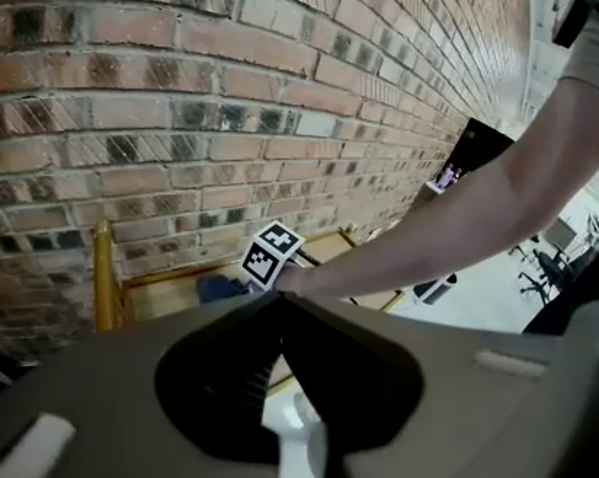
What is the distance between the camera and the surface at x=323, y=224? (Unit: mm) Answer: It's 831 mm away.
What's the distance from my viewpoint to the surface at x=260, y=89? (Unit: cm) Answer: Somewhere near 31.2 cm.
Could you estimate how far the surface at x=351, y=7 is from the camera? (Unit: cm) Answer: Roughly 26.8 cm from the viewpoint.
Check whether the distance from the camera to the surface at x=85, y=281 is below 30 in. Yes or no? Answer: Yes
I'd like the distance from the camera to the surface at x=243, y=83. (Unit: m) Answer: Its depth is about 0.288 m.
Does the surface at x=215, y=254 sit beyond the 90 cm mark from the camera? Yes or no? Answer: No
